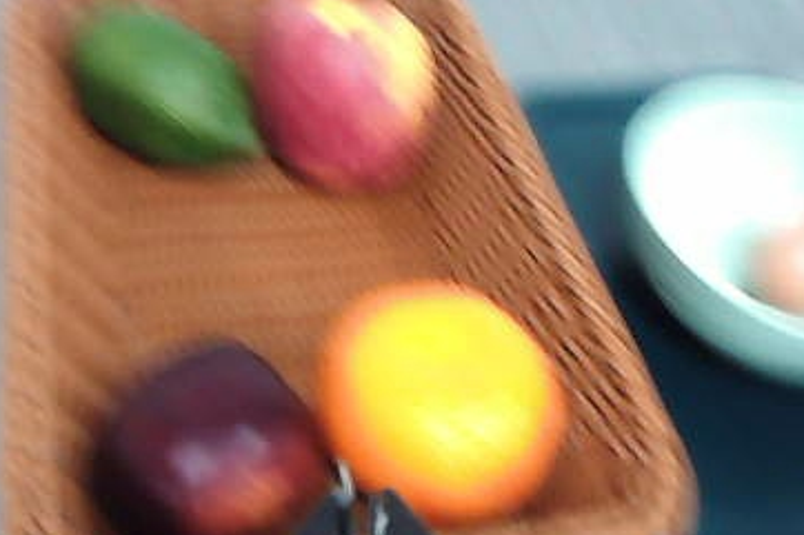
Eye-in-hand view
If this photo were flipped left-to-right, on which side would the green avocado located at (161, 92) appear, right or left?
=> right
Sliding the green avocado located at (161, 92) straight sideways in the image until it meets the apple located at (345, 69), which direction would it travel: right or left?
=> right
